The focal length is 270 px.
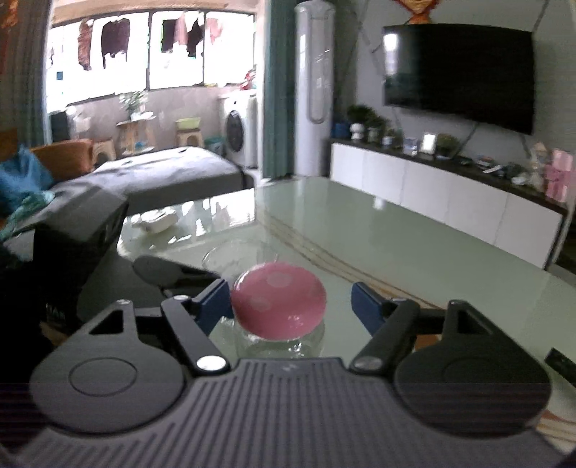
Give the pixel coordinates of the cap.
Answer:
[277,301]

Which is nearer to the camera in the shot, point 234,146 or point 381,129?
point 381,129

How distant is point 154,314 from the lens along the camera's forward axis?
0.08 meters

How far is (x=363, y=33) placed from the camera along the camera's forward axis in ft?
6.43

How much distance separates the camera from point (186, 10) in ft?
7.57

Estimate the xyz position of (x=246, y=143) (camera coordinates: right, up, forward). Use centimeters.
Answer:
(-46.9, 89.6, 276.2)

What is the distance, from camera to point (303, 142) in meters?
2.46

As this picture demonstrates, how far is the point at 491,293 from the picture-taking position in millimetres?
356

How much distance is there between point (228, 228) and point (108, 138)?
280.4 centimetres

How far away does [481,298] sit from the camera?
35.0 centimetres

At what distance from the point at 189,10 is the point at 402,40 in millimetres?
2542

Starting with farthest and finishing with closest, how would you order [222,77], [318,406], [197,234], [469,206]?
1. [222,77]
2. [469,206]
3. [197,234]
4. [318,406]

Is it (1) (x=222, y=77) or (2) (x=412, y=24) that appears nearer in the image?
(2) (x=412, y=24)

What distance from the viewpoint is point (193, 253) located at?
468mm

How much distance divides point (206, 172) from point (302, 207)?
2.250 ft

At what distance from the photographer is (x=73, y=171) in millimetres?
1173

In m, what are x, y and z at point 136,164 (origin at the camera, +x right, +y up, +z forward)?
(-0.884, 0.359, 1.340)

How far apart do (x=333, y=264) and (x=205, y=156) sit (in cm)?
123.0
